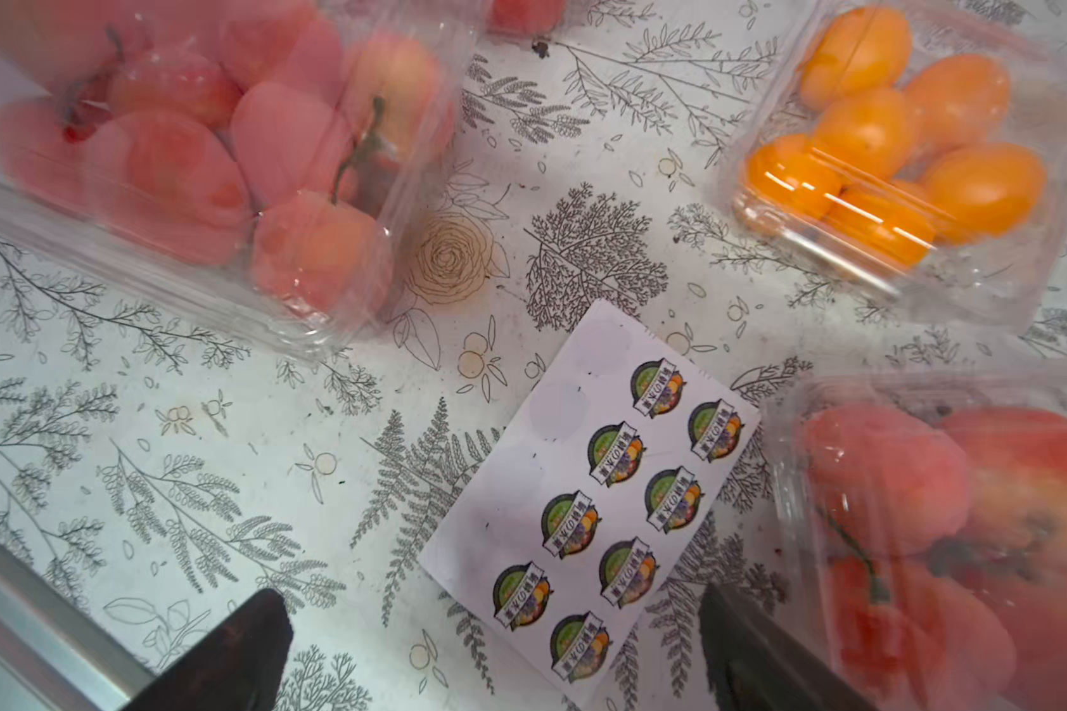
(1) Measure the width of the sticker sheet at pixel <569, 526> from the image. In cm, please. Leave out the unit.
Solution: 7.5
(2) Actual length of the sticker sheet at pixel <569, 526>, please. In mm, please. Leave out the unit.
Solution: 118
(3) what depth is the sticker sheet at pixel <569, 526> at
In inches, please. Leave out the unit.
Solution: 6.2
